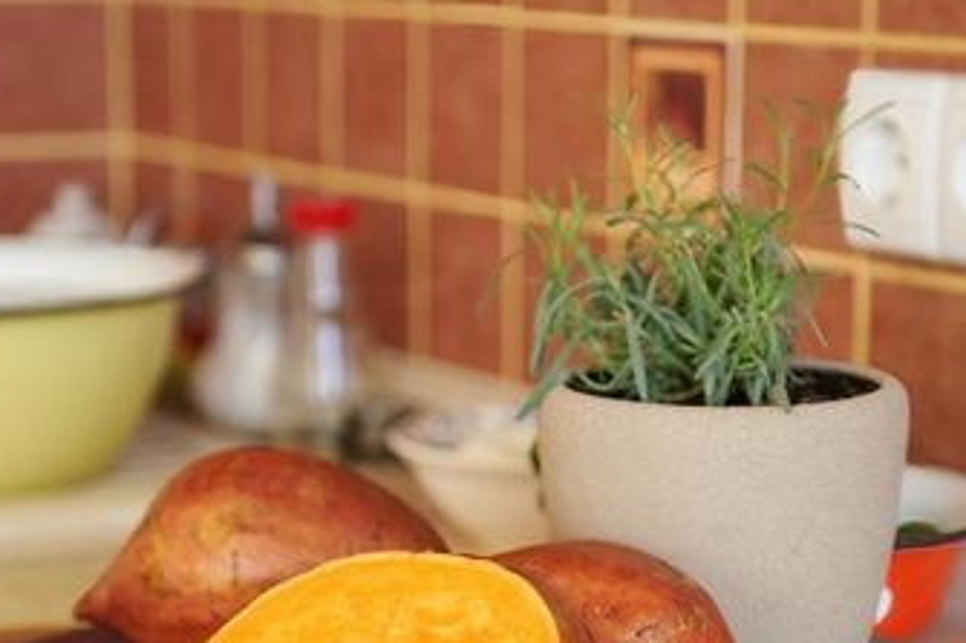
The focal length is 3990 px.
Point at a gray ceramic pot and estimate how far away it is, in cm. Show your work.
Pixel: (745, 514)
Opposite edges: (540, 413), (883, 581)
Span in the image = sqrt((883 - 540)**2 + (581 - 413)**2) = 382 px
Actual span ~ 13.4 cm
Distance from the camera = focal length * actual span / span in the image = 3990 * 13.4 / 382 = 140.0 cm
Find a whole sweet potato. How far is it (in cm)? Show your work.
Pixel: (240, 543)
Opposite edges: (76, 612), (382, 488)
Span in the image = sqrt((382 - 76)**2 + (612 - 488)**2) = 330 px
Actual span ~ 11.9 cm
Distance from the camera = focal length * actual span / span in the image = 3990 * 11.9 / 330 = 143.9 cm
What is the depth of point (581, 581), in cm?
136.0
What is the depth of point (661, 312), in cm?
142.2
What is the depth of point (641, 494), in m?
1.401
